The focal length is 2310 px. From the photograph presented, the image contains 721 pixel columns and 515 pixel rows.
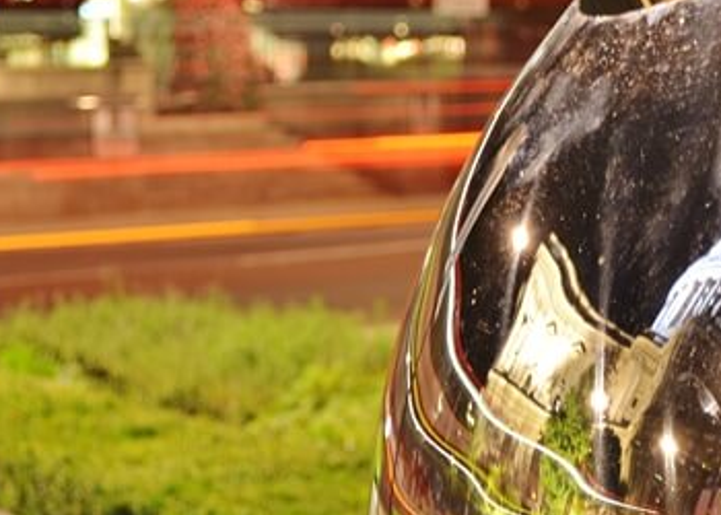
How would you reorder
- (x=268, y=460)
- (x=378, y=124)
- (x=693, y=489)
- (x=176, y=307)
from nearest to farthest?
(x=693, y=489) < (x=268, y=460) < (x=176, y=307) < (x=378, y=124)

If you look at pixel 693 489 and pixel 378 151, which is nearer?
pixel 693 489

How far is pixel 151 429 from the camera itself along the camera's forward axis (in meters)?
7.00

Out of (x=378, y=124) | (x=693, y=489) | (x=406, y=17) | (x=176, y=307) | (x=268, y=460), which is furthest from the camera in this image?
(x=378, y=124)

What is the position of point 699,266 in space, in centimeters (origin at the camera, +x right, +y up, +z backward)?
(22, -1, -148)

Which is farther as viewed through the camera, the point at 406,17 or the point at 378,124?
the point at 378,124

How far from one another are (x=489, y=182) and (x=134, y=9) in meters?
11.7

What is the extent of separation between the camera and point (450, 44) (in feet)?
48.5

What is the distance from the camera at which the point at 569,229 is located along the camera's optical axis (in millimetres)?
1532

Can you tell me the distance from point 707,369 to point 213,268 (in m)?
14.6

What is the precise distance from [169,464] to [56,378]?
3795 millimetres

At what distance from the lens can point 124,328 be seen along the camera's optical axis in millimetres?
10937

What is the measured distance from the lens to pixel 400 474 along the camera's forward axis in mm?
1600

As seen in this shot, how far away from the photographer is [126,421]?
23.3 feet

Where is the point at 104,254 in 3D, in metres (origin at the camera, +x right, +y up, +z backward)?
(-1.86, 0.02, -16.78)

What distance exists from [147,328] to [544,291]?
948cm

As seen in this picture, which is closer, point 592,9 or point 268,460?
point 592,9

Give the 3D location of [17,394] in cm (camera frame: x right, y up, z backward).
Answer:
(-116, -46, -778)

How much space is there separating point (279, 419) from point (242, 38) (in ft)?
20.2

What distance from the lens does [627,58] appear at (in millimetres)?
1583

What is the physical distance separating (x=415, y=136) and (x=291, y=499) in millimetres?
11193

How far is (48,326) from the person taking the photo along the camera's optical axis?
1110cm

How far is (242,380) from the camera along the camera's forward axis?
9481 mm
